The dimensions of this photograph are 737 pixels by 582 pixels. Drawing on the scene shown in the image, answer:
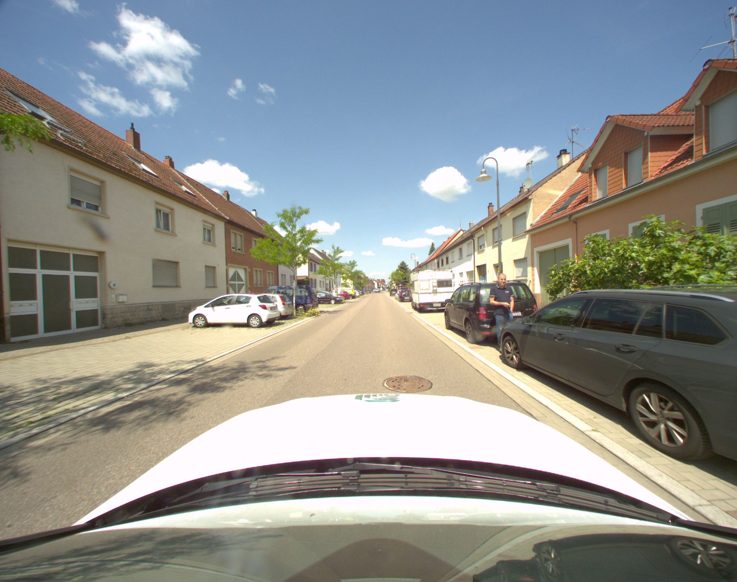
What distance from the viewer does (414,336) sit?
28.9ft

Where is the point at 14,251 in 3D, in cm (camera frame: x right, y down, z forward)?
(-1201, -124, 923)

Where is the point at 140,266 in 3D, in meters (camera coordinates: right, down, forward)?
(-11.66, -1.15, 13.77)

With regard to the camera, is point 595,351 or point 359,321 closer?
point 595,351

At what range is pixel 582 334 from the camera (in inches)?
134

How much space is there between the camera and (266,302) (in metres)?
13.3

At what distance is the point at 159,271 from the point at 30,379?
38.1 ft

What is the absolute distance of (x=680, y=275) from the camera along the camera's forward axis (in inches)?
226

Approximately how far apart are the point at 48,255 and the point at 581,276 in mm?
17839

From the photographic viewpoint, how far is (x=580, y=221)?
12.5 meters

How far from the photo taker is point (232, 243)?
23.2 metres

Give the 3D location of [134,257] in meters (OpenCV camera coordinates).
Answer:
(-11.70, -1.54, 13.46)

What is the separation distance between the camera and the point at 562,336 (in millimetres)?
3713

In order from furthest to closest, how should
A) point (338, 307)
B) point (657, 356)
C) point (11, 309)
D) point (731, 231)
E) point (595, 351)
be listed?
point (338, 307) → point (11, 309) → point (731, 231) → point (595, 351) → point (657, 356)

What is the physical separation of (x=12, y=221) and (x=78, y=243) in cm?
198

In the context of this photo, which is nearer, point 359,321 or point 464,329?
point 464,329

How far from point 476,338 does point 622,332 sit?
4535 mm

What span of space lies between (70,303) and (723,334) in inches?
672

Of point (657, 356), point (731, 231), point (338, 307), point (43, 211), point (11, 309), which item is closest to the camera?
point (657, 356)

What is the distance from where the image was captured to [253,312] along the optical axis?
12025mm

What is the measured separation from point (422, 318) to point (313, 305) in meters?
7.64

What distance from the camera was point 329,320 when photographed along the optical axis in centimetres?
1432

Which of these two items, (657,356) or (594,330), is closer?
(657,356)
